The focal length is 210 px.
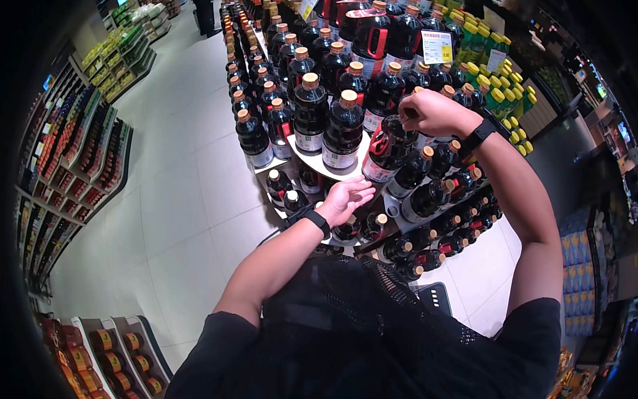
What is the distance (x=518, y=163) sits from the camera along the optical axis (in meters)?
0.204

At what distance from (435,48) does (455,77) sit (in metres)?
0.170

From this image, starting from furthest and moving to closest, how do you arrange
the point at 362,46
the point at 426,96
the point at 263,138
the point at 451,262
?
the point at 451,262 → the point at 263,138 → the point at 362,46 → the point at 426,96

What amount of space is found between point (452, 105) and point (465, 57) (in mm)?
595

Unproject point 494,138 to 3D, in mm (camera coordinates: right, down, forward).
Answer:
(258, -95, 229)

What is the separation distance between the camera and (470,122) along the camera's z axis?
0.255 m

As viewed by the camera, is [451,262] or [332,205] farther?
[451,262]

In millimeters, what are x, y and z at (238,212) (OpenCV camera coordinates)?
(-642, 99, 1621)

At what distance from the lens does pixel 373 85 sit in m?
0.524

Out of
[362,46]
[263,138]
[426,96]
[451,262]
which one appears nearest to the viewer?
[426,96]

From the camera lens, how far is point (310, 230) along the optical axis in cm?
42.3

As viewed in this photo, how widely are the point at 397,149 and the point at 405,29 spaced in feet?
1.151

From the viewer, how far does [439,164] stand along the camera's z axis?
63.8 centimetres

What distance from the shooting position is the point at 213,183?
5.493 ft

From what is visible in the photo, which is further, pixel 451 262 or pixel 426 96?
pixel 451 262

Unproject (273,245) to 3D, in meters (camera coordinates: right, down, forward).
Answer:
(-0.085, 0.085, 0.386)

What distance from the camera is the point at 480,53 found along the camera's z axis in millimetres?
522

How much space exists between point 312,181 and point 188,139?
6.102ft

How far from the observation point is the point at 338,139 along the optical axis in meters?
0.508

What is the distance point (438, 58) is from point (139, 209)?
257.6 centimetres

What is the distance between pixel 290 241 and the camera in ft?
1.307

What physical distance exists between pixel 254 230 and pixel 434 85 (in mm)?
1459
